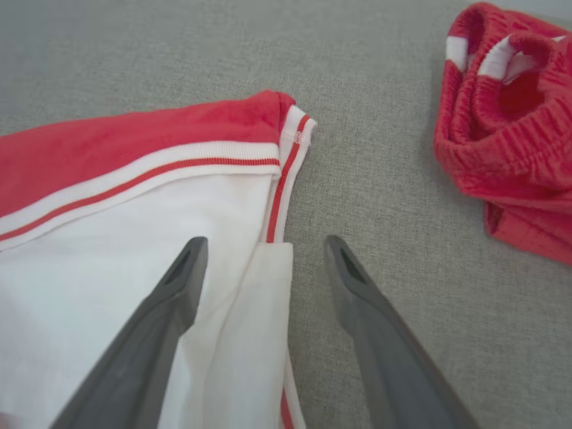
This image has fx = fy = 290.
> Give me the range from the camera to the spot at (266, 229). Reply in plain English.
It's 5.2 in away.
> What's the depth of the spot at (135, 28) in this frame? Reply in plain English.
Somewhere near 8.0 in.
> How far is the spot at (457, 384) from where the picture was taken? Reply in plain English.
It's roughly 4.6 in from the lens.
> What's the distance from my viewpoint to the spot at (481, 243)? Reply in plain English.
Roughly 5.5 in from the viewpoint.
